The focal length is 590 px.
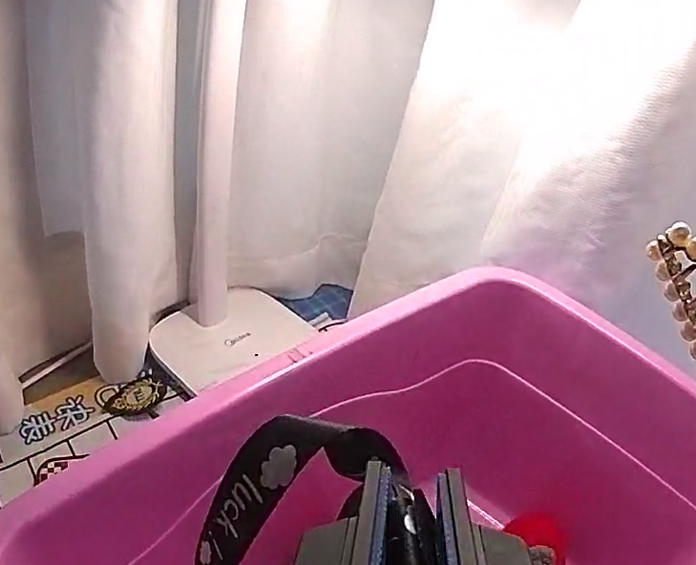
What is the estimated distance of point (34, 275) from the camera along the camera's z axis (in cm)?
45.1

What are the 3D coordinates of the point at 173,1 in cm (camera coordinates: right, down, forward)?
(-12.5, -19.6, 36.3)

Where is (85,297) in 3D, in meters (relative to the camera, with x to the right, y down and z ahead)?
(-0.242, 0.009, 0.503)

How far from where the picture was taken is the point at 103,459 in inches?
8.65

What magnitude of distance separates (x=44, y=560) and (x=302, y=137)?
380 mm

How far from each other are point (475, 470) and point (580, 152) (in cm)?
25.4

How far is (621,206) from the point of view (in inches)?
12.06

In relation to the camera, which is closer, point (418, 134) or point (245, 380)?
point (245, 380)

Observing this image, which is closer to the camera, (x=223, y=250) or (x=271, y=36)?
(x=271, y=36)

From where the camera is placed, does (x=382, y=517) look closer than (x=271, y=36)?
Yes

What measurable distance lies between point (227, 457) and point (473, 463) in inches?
9.21

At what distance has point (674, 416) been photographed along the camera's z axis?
0.303 m

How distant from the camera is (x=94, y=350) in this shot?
477mm

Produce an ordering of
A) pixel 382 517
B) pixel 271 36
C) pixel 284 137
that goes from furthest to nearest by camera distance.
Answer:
pixel 284 137 > pixel 271 36 > pixel 382 517

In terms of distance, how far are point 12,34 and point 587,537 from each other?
1.781 ft

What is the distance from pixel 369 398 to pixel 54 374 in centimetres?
32.6

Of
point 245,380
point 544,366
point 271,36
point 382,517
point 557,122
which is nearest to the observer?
point 382,517

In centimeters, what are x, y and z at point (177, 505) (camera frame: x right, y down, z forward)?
(-8.1, 10.1, 24.9)

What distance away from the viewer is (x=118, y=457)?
221mm

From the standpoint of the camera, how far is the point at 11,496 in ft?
1.229

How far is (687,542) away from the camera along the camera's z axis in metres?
0.303

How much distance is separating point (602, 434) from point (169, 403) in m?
0.345

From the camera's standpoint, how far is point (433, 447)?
42.0cm
